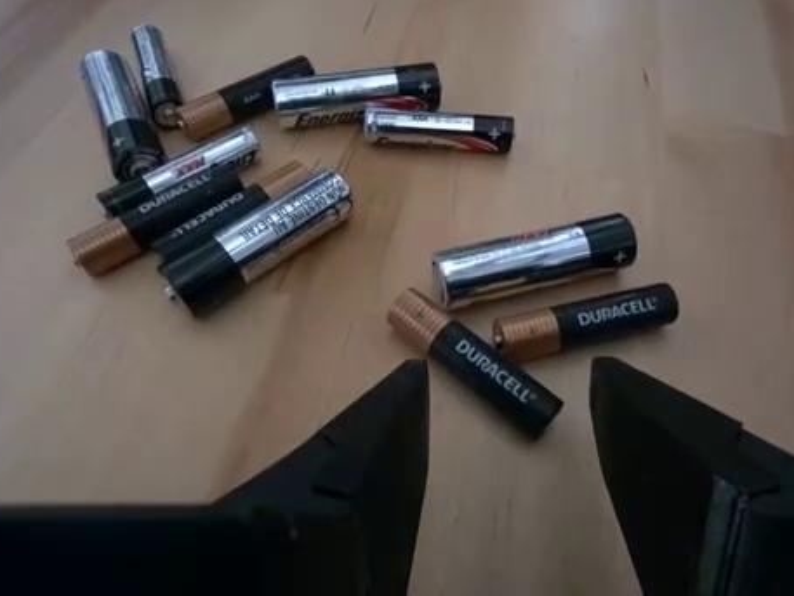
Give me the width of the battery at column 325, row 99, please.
Somewhere near 1.4 centimetres.
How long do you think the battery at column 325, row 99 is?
That's around 4.9 centimetres.
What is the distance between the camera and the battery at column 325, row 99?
Looks like 16.3 centimetres.
